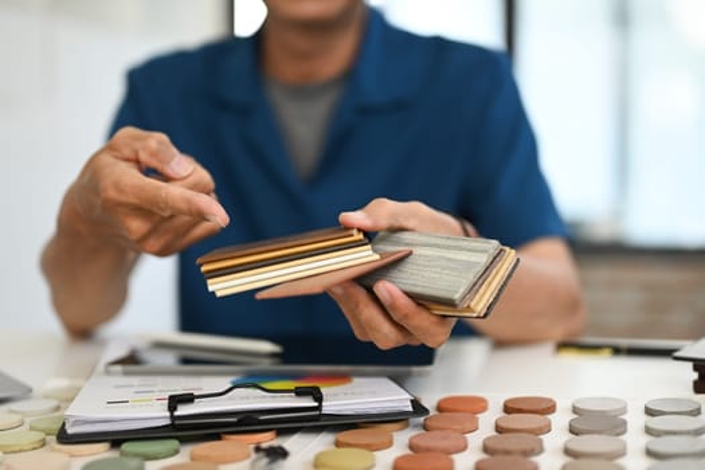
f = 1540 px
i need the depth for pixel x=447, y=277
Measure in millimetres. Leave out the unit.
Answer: 955
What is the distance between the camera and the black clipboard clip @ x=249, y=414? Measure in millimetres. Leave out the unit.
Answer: 989
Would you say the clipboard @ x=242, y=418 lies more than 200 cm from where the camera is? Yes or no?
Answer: no
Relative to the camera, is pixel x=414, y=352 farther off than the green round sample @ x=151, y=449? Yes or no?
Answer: yes
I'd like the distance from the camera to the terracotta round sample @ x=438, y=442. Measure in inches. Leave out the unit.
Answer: 37.3
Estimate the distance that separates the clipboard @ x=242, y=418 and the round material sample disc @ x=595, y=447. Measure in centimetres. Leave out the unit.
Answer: 22.4
